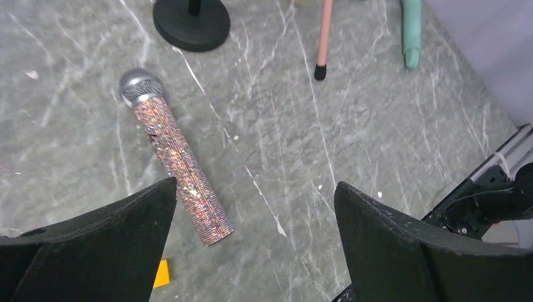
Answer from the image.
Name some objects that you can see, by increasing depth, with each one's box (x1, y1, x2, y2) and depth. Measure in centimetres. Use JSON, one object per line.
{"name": "glittery microphone", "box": [119, 69, 234, 246], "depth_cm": 31.6}
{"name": "black round base stand", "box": [153, 0, 230, 52], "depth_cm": 39.8}
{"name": "pink stick", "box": [315, 0, 332, 80], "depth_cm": 44.7}
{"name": "green handle", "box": [402, 0, 422, 69], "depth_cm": 54.1}

